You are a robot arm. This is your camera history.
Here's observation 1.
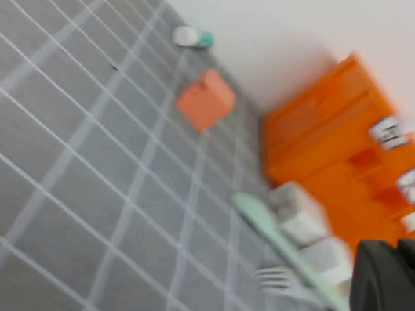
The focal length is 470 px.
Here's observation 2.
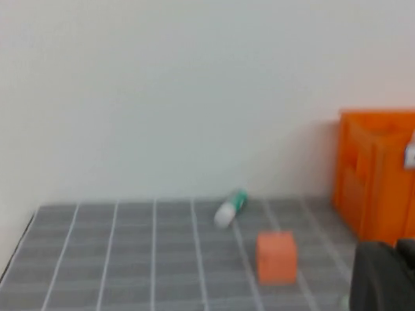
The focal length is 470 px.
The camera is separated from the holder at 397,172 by 43.9 cm.
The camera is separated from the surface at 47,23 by 47.3 cm.
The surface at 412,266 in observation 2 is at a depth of 9.5 cm.
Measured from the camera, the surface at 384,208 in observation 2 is 45.5 cm away.
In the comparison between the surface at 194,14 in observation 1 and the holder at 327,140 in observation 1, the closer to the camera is the holder at 327,140 in observation 1.
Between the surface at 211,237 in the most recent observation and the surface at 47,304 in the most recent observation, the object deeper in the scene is the surface at 211,237 in the most recent observation.
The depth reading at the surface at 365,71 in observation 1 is 45.8 cm.
